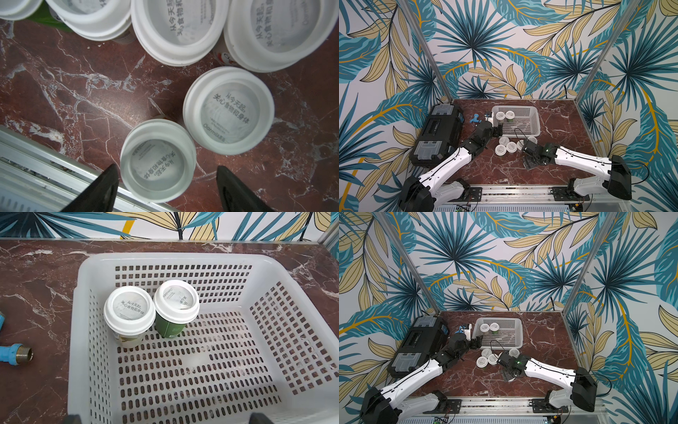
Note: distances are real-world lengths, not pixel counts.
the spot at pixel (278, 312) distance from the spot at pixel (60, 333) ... 373 millimetres
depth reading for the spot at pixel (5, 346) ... 286 millimetres
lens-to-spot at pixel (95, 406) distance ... 220 millimetres
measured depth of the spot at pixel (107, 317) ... 279 millimetres
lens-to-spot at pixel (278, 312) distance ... 374 millimetres
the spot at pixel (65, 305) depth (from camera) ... 364 millimetres
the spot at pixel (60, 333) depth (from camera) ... 334 millimetres
